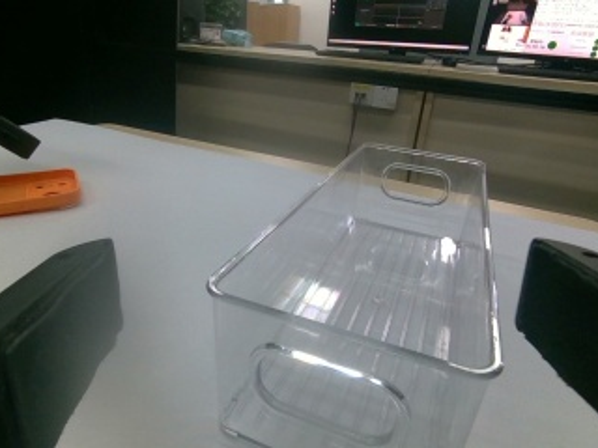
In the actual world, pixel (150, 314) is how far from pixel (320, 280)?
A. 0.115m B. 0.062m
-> A.
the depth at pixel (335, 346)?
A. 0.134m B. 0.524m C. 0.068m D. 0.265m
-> A.
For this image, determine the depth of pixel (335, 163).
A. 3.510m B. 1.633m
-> B.
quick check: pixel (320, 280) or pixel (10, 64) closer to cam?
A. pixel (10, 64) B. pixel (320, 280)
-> B.
